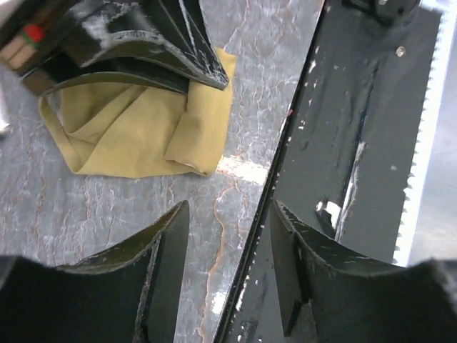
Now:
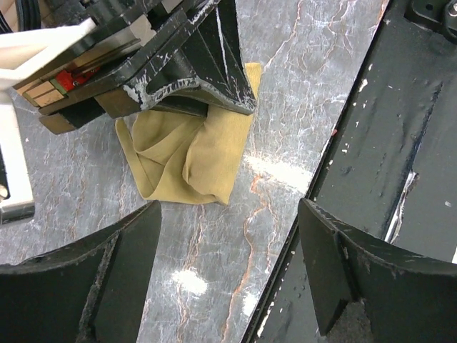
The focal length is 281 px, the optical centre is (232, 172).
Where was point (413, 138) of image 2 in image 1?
[360, 112]
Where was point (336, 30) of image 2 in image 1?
[283, 17]
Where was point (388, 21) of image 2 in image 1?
[328, 9]
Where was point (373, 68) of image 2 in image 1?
[319, 51]
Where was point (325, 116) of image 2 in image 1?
[281, 96]
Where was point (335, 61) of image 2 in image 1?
[285, 46]
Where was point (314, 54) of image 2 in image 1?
[265, 40]
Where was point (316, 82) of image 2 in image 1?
[269, 66]
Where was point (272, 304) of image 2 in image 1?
[247, 277]
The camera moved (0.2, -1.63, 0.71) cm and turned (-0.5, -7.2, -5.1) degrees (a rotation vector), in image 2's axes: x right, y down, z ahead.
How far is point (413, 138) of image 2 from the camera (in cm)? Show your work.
Same point in image 1: (360, 112)
Lens distortion: small
Without the rotation = (360, 112) rotated by (0.5, 7.2, 5.1) degrees = (411, 119)
Shift in y = 119 - 138 = -19 px
Pixels from centre = 119 - 172 = -53 px
Depth = (focal length * move down - pixels from centre * move ahead) / shift = (281 * (-1.63) - (-53) * 0.71) / (-19) = (-458.03 - (-37.63)) / (-19) = -420.4 / (-19) = 22.1 cm
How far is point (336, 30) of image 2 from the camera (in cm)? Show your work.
Same point in image 1: (283, 17)
Lens distortion: small
Without the rotation = (283, 17) rotated by (0.5, 7.2, 5.1) degrees = (335, 15)
Shift in y = 15 - 30 = -15 px
Pixels from centre = 15 - 172 = -157 px
Depth = (focal length * move down - pixels from centre * move ahead) / shift = (281 * (-1.63) - (-157) * 0.71) / (-15) = (-458.03 - (-111.47)) / (-15) = -346.56 / (-15) = 23.1 cm
